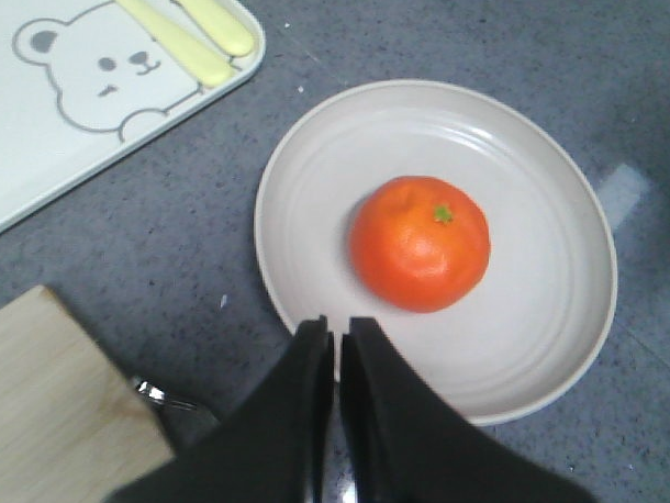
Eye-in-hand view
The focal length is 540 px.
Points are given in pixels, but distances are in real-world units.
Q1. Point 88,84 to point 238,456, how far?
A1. About 302 millimeters apart.

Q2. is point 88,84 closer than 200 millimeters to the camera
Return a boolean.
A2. False

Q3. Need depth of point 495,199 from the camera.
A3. Somewhere near 337 millimeters.

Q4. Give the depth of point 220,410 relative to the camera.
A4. Around 262 millimeters.

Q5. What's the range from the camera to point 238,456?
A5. Around 69 millimeters.

